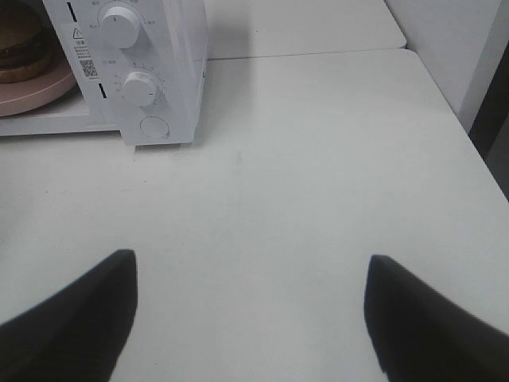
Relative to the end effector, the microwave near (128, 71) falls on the left.
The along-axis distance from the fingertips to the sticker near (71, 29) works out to 0.34 m.
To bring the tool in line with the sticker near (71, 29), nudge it left.
